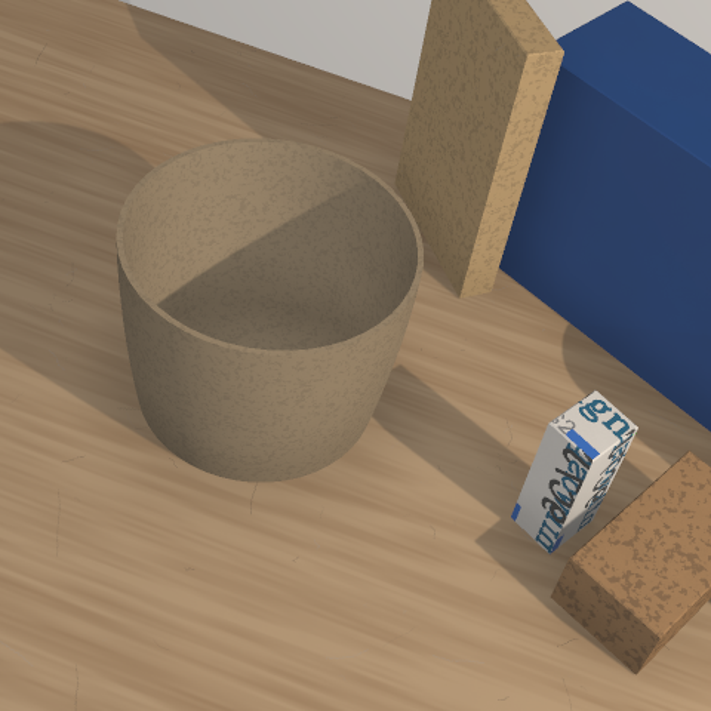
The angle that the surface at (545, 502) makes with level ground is 90 degrees.
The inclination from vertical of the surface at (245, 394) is 3 degrees.
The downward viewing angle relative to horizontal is 49 degrees.
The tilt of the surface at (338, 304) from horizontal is 83 degrees.
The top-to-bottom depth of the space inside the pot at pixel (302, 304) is 104 mm.
